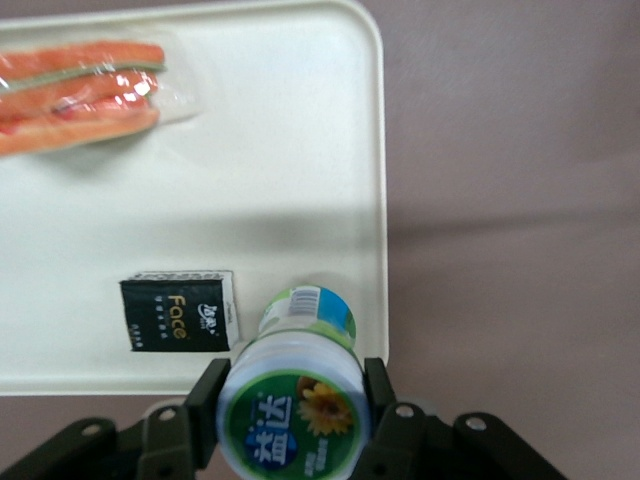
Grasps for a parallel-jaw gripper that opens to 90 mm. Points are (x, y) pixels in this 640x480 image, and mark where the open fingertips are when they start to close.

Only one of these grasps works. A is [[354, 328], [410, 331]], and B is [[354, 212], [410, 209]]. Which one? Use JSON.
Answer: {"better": "B", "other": "slips"}

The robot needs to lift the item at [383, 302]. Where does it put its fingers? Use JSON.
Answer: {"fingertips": [[364, 231], [401, 230]]}

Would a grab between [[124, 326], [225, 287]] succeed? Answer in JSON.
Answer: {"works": false, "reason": "finger_hits_object"}

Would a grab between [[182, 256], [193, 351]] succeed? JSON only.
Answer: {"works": true}

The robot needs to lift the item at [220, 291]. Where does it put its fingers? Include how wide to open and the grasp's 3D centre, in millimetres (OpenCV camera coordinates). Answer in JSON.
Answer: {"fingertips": [[187, 253], [192, 354]], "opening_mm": 80, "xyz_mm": [-98, 48, 281]}

